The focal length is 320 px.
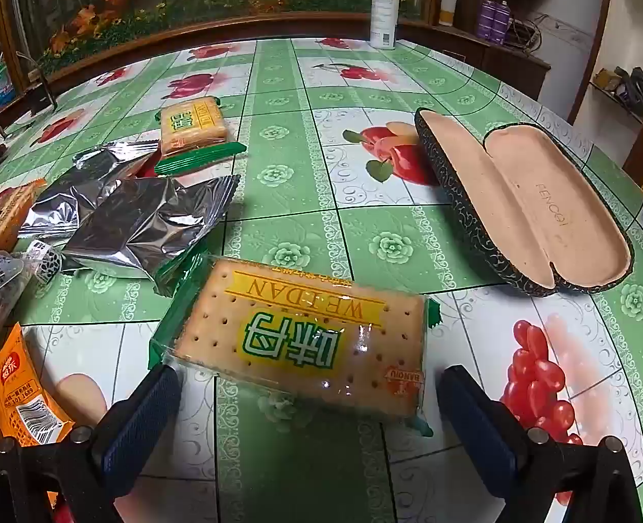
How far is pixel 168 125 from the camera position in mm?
202

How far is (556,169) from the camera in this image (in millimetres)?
179

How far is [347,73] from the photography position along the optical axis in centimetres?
33.2

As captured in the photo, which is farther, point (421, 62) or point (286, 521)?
point (421, 62)

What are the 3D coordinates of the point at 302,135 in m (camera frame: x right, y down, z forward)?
(-0.014, -0.096, 0.225)

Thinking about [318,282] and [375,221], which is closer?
[318,282]

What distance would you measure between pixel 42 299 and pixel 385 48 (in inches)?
22.68

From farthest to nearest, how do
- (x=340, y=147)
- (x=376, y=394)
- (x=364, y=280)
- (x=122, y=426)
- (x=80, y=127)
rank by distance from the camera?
(x=80, y=127)
(x=340, y=147)
(x=364, y=280)
(x=376, y=394)
(x=122, y=426)

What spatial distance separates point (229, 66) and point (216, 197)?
0.333 metres

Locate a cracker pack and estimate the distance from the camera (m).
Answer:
[304,338], 0.102 m

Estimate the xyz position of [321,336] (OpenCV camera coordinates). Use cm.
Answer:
(0.0, 2.5, 10.3)

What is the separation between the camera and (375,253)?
0.500 ft

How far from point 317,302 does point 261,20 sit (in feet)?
4.007

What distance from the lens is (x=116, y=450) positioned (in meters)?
0.057

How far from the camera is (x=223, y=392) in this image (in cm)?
10.7

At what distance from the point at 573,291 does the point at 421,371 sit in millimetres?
127

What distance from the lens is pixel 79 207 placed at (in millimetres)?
144

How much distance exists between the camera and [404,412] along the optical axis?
0.290 ft
